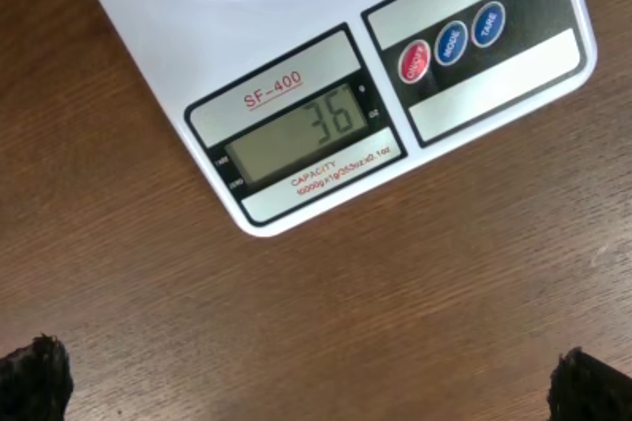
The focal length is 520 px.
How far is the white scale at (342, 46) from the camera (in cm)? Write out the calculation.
Real span ≈ 16.6 cm
Edge pixels: (142, 71), (591, 71)
Span in pixels = 591 - 142 = 449 px
Depth = focal length · real span / span in pixels = 520 · 16.6 / 449 = 19.2 cm
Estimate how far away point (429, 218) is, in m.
0.224
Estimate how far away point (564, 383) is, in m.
0.096
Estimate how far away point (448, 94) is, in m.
0.193
